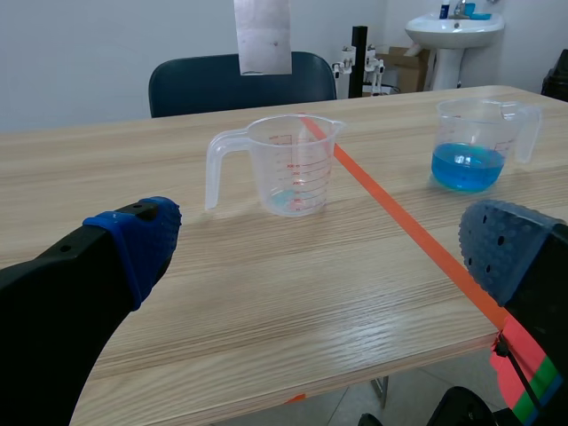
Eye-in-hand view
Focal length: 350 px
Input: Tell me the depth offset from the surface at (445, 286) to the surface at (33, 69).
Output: about 135.8 centimeters
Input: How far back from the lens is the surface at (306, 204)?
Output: about 36.8 centimeters
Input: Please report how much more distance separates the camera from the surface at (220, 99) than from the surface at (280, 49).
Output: about 52.8 centimeters
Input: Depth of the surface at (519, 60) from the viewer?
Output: about 237.4 centimeters
